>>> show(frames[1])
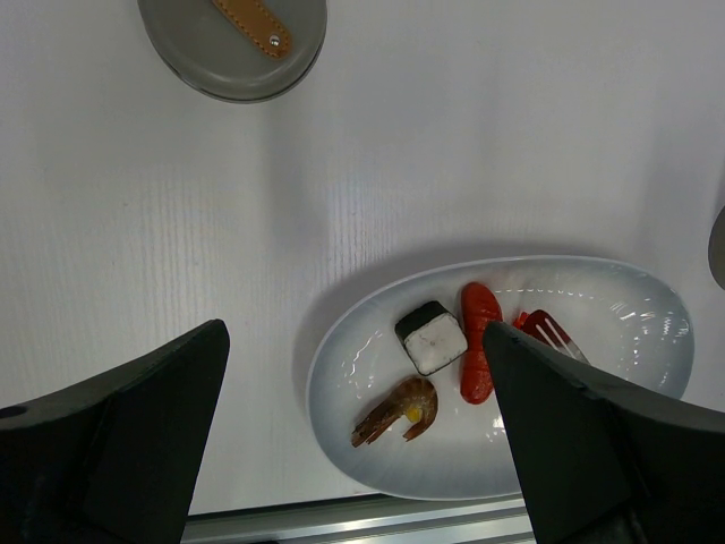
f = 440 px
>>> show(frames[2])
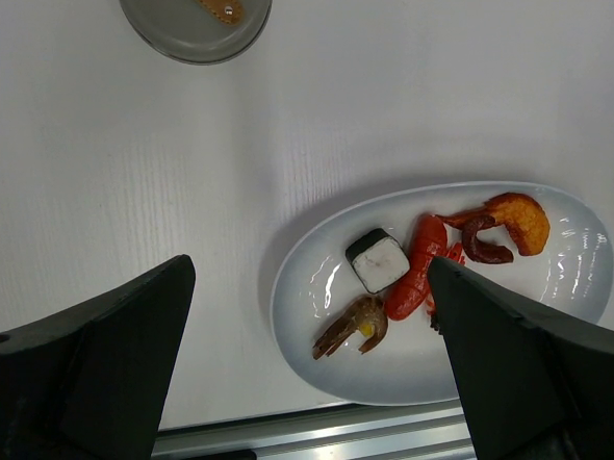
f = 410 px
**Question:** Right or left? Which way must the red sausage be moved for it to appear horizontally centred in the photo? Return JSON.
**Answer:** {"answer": "left"}

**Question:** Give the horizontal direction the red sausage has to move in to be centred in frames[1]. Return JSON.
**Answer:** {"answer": "left"}

